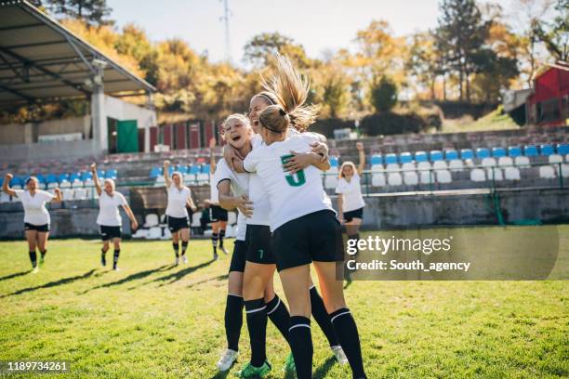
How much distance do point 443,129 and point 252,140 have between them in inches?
1473

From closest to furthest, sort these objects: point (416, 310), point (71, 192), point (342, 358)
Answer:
point (342, 358)
point (416, 310)
point (71, 192)

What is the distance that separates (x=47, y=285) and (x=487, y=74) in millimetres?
51032

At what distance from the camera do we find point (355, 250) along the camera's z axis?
149 inches

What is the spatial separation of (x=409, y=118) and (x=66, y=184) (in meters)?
25.5

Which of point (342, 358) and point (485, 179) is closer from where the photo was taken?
point (342, 358)

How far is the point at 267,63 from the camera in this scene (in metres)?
52.0

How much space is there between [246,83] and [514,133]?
27.1m

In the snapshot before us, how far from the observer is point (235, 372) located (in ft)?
12.1

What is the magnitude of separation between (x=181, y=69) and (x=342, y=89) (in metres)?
29.0

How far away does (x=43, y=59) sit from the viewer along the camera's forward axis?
27969 mm

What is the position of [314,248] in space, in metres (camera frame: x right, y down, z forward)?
(0.21, 0.41, 2.98)

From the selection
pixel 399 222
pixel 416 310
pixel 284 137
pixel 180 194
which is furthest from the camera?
pixel 399 222

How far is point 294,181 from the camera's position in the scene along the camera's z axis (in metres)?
3.02

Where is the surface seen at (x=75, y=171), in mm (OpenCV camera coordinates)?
(-12788, -1111, 26594)

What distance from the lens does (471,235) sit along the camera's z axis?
10016 millimetres

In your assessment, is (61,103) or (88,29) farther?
(88,29)

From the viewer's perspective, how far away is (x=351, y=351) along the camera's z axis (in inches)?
118

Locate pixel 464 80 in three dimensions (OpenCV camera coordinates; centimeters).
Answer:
(2243, -1362, 5412)

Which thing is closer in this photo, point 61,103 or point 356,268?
point 356,268

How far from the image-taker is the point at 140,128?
1351 inches

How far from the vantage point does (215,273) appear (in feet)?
27.9

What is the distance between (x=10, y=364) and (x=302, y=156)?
11.2 feet
